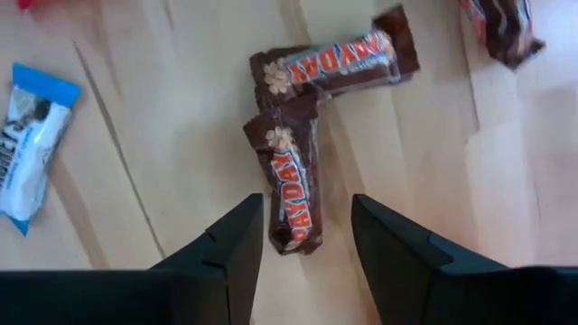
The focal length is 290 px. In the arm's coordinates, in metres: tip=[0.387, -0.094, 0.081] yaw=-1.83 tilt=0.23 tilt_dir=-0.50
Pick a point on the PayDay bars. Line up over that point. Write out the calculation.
PayDay bars: at (293, 184)
Where the gripper would land: (302, 182)
Error right in the picture ≈ -0.005 m
Error up in the picture ≈ -0.001 m
Picture right, in the arm's axes = (cos(yaw), sin(yaw)) = (cos(-1.83), sin(-1.83)) = (-0.256, -0.967)
Picture up, in the arm's axes = (-sin(yaw), cos(yaw)) = (0.967, -0.256)
Move = error right * picture right + error up * picture up = -0.005 * (-0.256, -0.967) + (-0.001) * (0.967, -0.256) = (0.000, 0.005) m
Goal = tip + move = (0.387, -0.094) + (0.000, 0.005) = (0.387, -0.089) m
Length of the move = sqrt(0.000^2 + 0.005^2) = 0.005 m
Lined up before moving (within 0.02 m)? 0.005 < 0.02, so yes
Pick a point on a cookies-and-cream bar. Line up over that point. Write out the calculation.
Cookies-and-cream bar: at (25, 148)
Where the gripper would land: (302, 182)
Error right in the picture ≈ -0.152 m
Error up in the picture ≈ 0.019 m
Picture right, in the arm's axes = (cos(yaw), sin(yaw)) = (cos(-1.83), sin(-1.83)) = (-0.256, -0.967)
Picture up, in the arm's axes = (-sin(yaw), cos(yaw)) = (0.967, -0.256)
Move = error right * picture right + error up * picture up = -0.152 * (-0.256, -0.967) + 0.019 * (0.967, -0.256) = (0.057, 0.142) m
Goal = tip + move = (0.387, -0.094) + (0.057, 0.142) = (0.444, 0.048) m
Length of the move = sqrt(0.057^2 + 0.142^2) = 0.153 m
Lined up before moving (within 0.02 m)? 0.153 >= 0.02, so no
